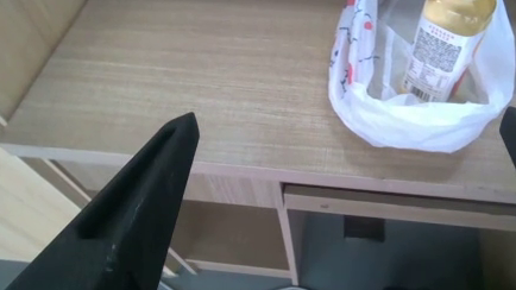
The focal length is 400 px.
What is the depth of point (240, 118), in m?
0.445
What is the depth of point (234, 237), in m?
0.947
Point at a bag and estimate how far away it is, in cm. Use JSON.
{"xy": [397, 121], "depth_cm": 36.1}
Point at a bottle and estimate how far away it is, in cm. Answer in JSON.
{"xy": [460, 2], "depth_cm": 34.4}
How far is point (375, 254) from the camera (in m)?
1.037
